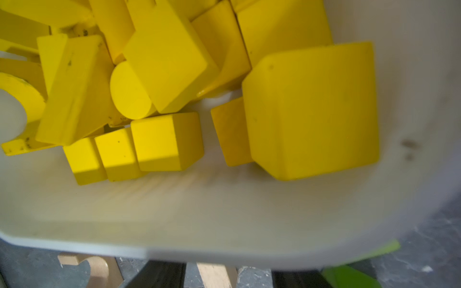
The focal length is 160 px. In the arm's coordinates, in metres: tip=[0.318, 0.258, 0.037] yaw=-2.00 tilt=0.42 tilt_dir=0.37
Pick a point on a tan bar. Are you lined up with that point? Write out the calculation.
Tan bar: pixel (212, 274)
Where the gripper would land: (227, 231)
Error right in the image ~ -0.017 m
Error up in the image ~ -0.052 m
Image right, in the arm's axes = (cos(yaw), sin(yaw)) = (cos(-2.00), sin(-2.00)) = (-0.416, -0.909)
Image up, in the arm's axes = (-sin(yaw), cos(yaw)) = (0.909, -0.416)
Move = error right * image right + error up * image up = -0.017 * (-0.416, -0.909) + (-0.052) * (0.909, -0.416) = (-0.040, 0.037) m
Target = tip + move = (0.318, 0.258) + (-0.040, 0.037) = (0.278, 0.295) m
Length of the move = sqrt((-0.040)**2 + 0.037**2) = 0.054 m
Lined up (within 0.02 m)? 0.054 >= 0.02, so no
